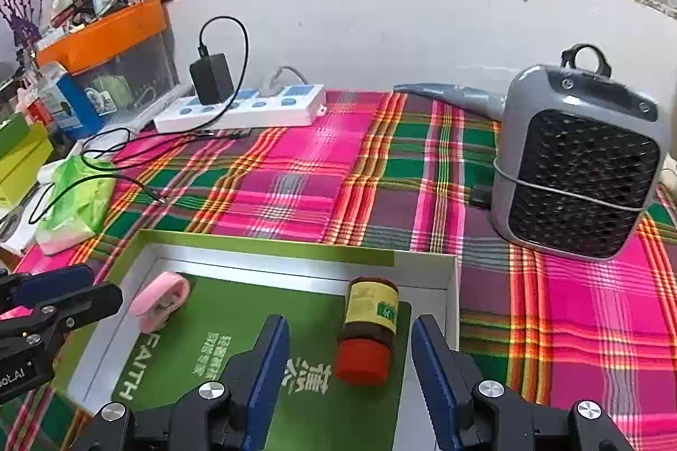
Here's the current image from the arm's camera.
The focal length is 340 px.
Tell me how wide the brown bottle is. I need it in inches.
1 inch
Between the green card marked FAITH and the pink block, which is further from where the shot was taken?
The pink block
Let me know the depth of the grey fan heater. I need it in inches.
7 inches
